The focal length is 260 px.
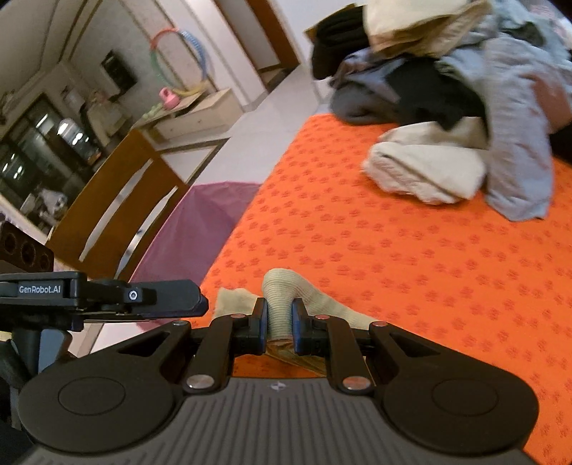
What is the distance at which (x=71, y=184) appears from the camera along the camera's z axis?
135.25 inches

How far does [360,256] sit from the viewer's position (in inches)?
10.14

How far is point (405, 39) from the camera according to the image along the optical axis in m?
0.218

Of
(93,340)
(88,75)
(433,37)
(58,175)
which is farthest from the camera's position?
(58,175)

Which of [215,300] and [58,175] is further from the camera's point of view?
[58,175]

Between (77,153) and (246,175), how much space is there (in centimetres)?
372.7

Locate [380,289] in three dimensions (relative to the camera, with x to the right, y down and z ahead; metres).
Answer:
(0.093, 0.045, 0.229)

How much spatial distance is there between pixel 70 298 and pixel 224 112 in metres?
2.668

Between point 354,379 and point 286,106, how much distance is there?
8.413 feet

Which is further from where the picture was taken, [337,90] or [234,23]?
[234,23]

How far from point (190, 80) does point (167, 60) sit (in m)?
0.386

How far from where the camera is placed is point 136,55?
2.294 m

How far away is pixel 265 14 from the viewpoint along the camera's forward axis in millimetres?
2439

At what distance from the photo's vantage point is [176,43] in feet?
6.675

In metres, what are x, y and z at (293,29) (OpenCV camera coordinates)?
(0.065, -0.948, 0.921)

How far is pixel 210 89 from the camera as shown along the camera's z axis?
246.6 cm

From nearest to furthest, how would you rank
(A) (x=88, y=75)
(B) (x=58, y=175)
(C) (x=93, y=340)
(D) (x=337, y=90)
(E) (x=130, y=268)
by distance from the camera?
(D) (x=337, y=90) < (E) (x=130, y=268) < (C) (x=93, y=340) < (A) (x=88, y=75) < (B) (x=58, y=175)

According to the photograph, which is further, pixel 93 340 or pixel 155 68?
pixel 155 68

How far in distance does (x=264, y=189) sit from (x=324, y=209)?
4.30 inches

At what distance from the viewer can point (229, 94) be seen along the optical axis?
2377mm

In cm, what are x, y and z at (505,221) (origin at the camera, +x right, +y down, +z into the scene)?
(23.3, -1.9, 20.0)

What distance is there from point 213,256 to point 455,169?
2.356ft

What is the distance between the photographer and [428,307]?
0.654 ft
